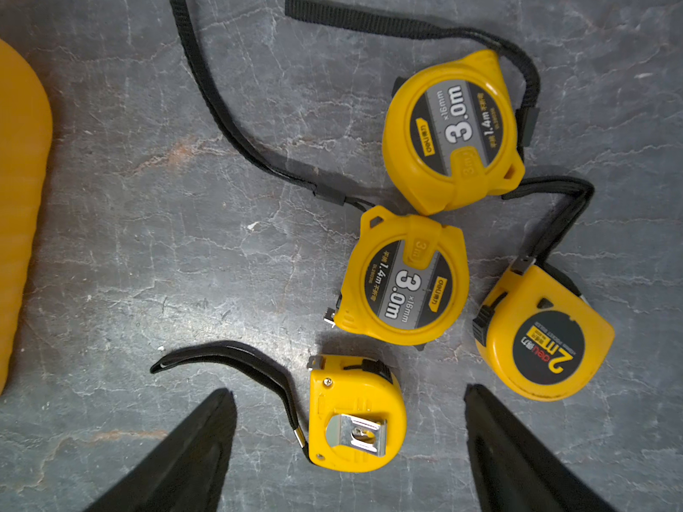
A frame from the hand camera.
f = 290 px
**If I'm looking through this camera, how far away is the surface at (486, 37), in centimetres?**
12.8 centimetres.

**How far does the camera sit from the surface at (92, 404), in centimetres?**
The surface at (92, 404) sits about 19.3 centimetres away.

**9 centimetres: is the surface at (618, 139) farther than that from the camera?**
yes

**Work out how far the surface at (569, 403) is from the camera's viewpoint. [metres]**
Looks like 0.173 metres.

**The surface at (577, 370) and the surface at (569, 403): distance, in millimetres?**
48 millimetres

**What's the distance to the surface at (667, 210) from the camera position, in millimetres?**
Depth: 152 millimetres.

